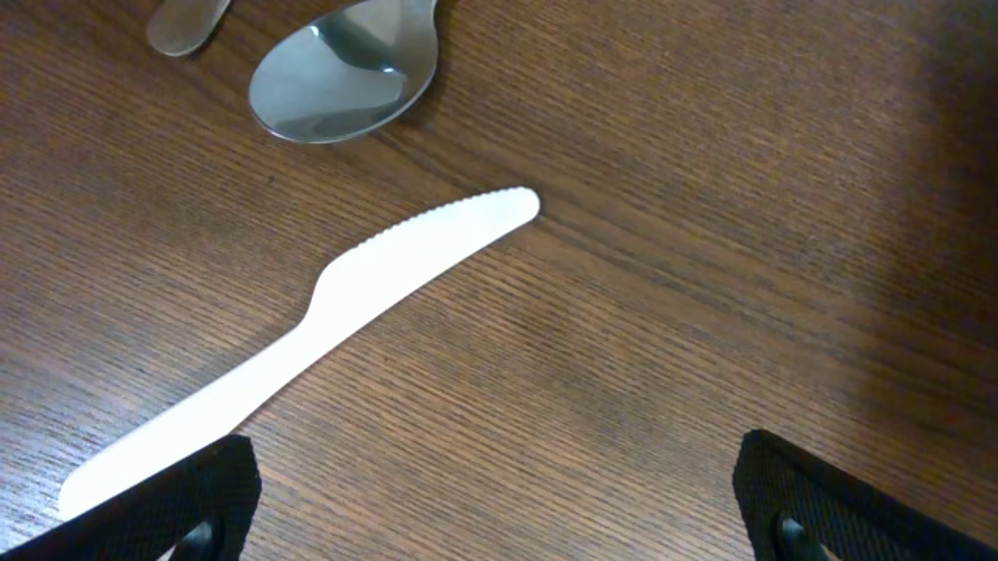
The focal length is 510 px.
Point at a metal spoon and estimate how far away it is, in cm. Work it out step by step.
Position in the image: (345, 75)
Endpoints: (252, 104), (437, 42)
Size in the image = sqrt((437 - 252)**2 + (104 - 42)**2) = 195 px
Actual size ~ 5.9 cm
Depth = focal length * actual size / size in the image = 510 * 5.9 / 195 = 15.4 cm
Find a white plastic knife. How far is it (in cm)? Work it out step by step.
Position in the image: (396, 262)
Endpoints: (59, 503), (502, 190)
Size in the image = sqrt((502 - 59)**2 + (503 - 190)**2) = 542 px
Actual size ~ 17.2 cm
Depth = focal length * actual size / size in the image = 510 * 17.2 / 542 = 16.2 cm
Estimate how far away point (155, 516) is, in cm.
6.8
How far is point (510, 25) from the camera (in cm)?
16.8
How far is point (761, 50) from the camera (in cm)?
16.6
